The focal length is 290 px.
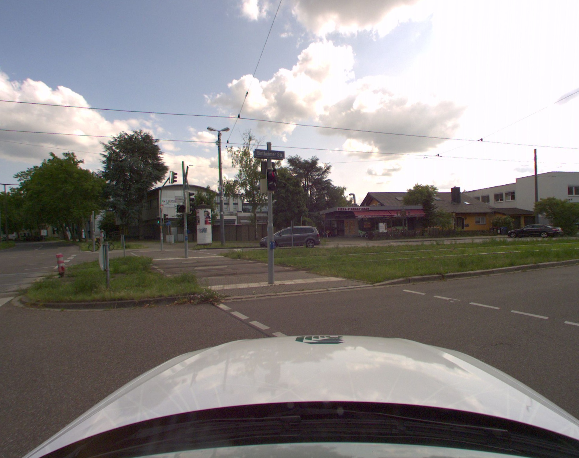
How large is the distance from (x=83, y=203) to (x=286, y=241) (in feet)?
111

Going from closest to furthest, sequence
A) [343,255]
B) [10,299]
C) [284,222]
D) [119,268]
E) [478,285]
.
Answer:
[478,285]
[10,299]
[119,268]
[343,255]
[284,222]

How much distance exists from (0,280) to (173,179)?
41.0 feet

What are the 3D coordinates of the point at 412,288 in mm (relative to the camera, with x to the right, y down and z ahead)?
(2929, 1385, 6578)

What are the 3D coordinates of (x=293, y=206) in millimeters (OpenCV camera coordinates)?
(591, -2538, 32775)

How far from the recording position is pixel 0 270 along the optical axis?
14078 mm

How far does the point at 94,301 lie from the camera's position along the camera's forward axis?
239 inches

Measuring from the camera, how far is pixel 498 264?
8583mm

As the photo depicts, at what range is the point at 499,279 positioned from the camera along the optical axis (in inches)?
283

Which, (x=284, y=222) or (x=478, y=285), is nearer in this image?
(x=478, y=285)

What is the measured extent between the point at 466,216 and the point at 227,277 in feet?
147

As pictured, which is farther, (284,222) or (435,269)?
(284,222)

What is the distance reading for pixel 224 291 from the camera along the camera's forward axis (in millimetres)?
6900

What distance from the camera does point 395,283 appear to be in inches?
278

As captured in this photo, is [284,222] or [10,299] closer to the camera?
[10,299]

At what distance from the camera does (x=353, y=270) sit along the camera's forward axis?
8718 mm

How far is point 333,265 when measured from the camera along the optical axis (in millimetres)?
10223

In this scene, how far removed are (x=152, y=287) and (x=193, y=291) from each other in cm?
138

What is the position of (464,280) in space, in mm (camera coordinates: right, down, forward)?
(4556, 1324, 7109)

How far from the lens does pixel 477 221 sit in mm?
42776

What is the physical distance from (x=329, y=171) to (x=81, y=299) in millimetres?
63269

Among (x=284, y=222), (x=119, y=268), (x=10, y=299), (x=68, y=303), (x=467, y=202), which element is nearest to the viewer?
(x=68, y=303)

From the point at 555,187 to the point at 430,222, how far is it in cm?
2350
